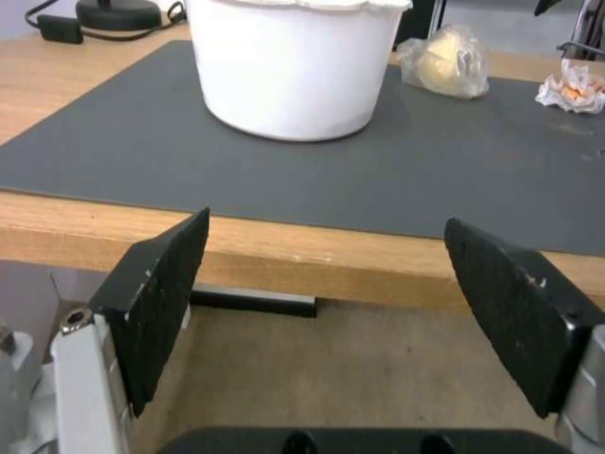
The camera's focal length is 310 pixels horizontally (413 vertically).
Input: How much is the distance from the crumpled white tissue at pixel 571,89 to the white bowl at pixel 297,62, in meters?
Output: Approx. 0.434 m.
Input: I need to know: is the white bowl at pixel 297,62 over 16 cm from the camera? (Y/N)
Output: Y.
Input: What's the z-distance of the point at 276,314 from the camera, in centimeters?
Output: Approx. 118.0 cm.
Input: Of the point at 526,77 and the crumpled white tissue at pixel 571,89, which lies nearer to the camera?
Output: The crumpled white tissue at pixel 571,89.
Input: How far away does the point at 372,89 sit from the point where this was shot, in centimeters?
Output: Approx. 28.5 cm.
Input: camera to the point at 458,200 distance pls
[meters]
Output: Approx. 0.237 m.
